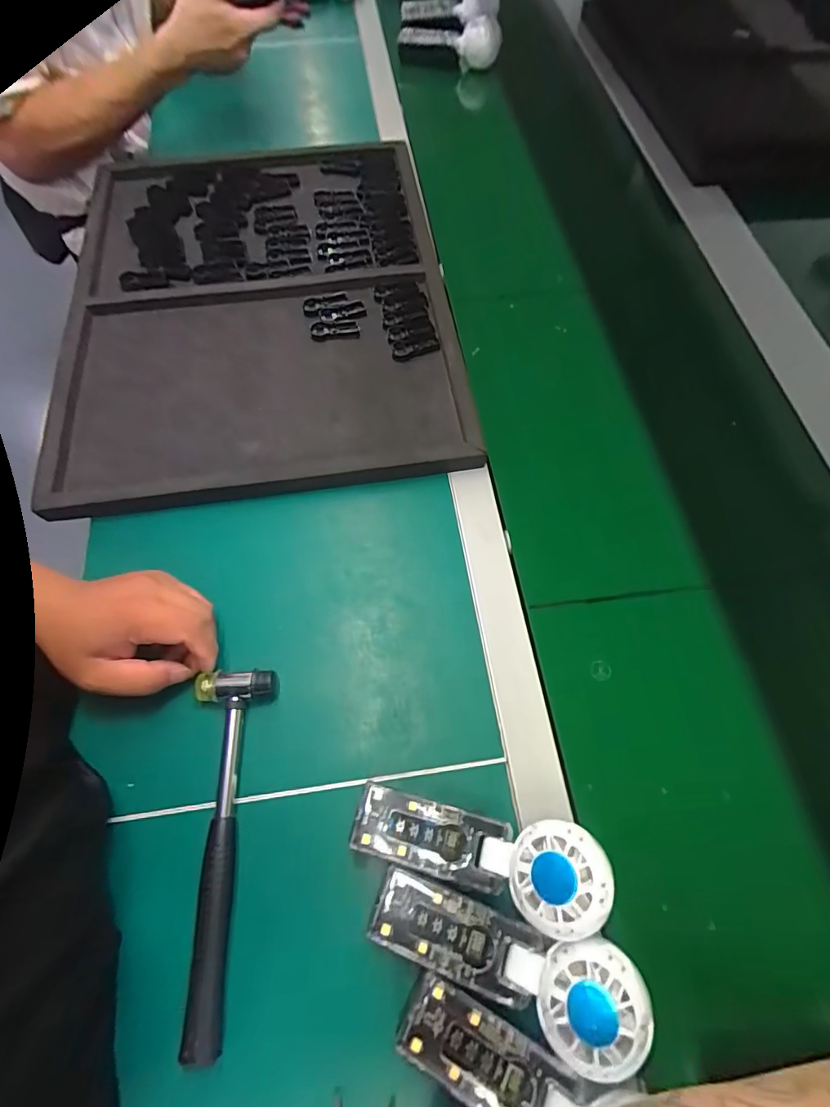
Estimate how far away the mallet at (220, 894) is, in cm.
34.3
